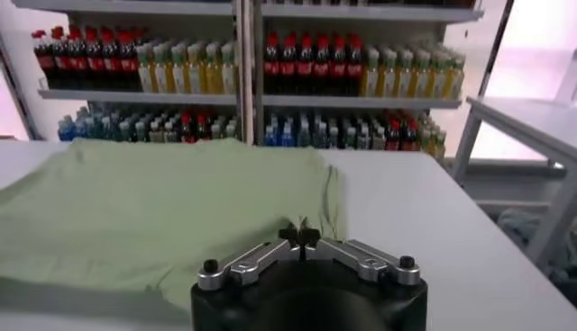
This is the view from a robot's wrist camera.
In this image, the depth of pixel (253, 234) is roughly 41.7 centimeters.
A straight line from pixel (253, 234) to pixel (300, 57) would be 101.1 centimeters long.
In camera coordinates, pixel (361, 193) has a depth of 51.7 centimeters.
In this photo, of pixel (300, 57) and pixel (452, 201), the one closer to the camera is pixel (452, 201).
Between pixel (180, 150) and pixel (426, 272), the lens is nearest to pixel (426, 272).
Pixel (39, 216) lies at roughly 43.8 centimeters from the camera.
